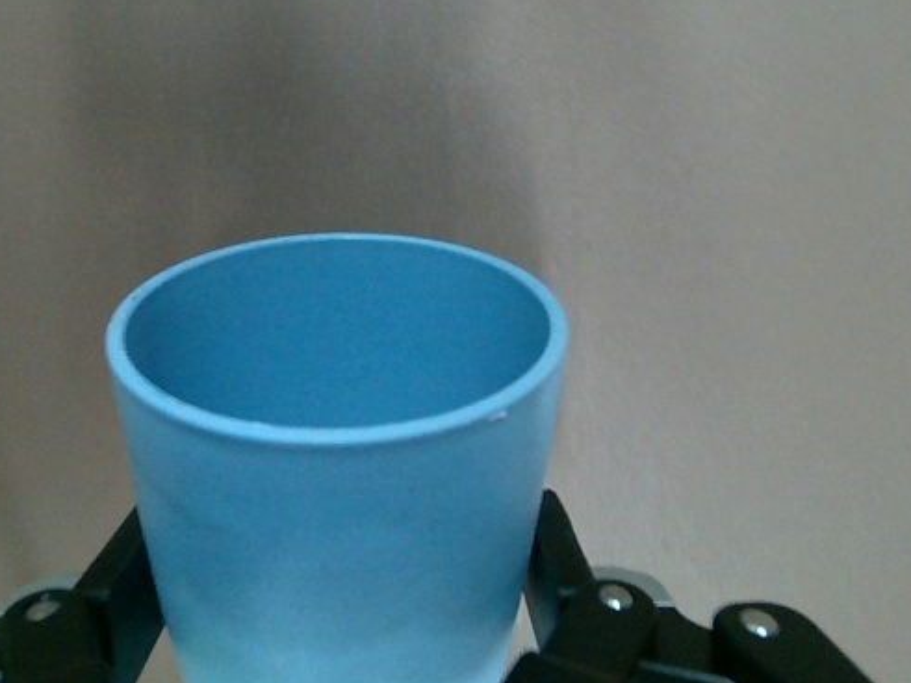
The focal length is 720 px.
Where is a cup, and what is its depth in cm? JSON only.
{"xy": [338, 398], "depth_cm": 17.2}
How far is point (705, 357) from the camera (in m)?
0.205
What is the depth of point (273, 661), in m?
0.117
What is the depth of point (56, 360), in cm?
21.4
